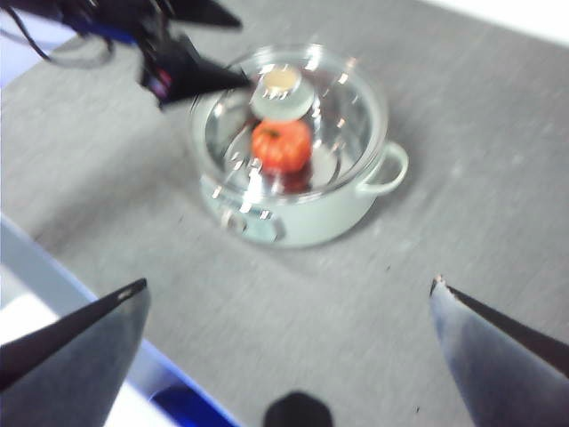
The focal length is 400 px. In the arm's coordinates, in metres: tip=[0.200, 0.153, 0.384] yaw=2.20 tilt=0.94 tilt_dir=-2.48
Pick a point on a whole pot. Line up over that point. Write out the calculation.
Whole pot: pixel (297, 142)
Where the gripper would land: (301, 404)
Error right in the image ~ -0.003 m
Error up in the image ~ 0.294 m
Image right, in the arm's axes = (cos(yaw), sin(yaw)) = (cos(2.20), sin(2.20)) = (-0.589, 0.808)
Image up, in the arm's axes = (-sin(yaw), cos(yaw)) = (-0.808, -0.589)
Move = error right * image right + error up * image up = -0.003 * (-0.589, 0.808) + 0.294 * (-0.808, -0.589) = (-0.236, -0.176) m
New position = tip + move = (0.200, 0.153) + (-0.236, -0.176) = (-0.036, -0.023) m
Length of the move = sqrt((-0.236)**2 + (-0.176)**2) = 0.294 m
Lined up already (within 0.02 m)? 0.294 >= 0.02, so no
